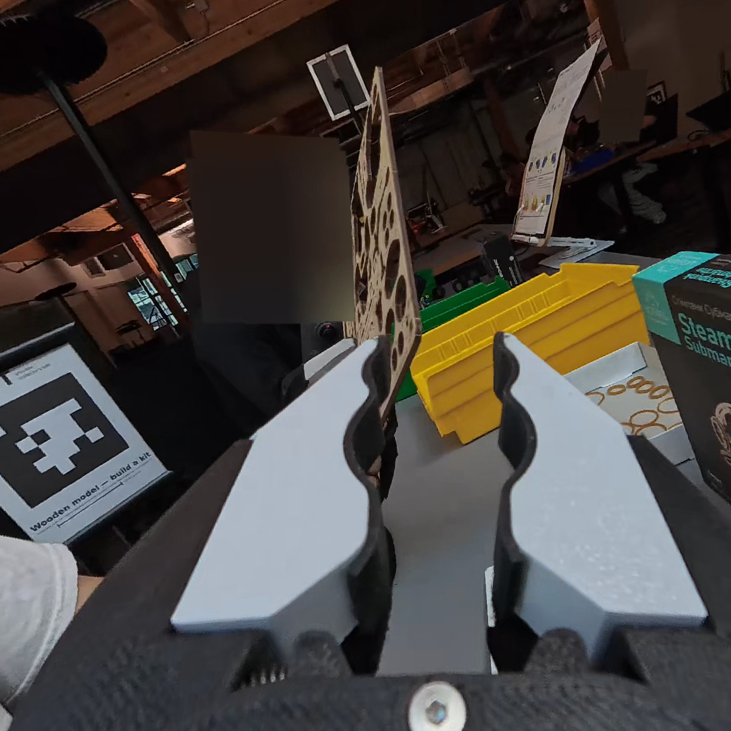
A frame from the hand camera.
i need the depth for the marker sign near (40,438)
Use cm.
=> 83.6 cm, roughly.
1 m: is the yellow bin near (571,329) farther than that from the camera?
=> No.
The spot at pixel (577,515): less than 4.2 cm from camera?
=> No.
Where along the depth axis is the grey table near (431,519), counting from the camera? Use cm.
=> That's 46.8 cm.
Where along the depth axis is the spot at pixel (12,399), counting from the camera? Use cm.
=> The camera is 82.0 cm from the spot at pixel (12,399).
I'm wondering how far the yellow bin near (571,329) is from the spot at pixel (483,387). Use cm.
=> That's roughly 12.4 cm.
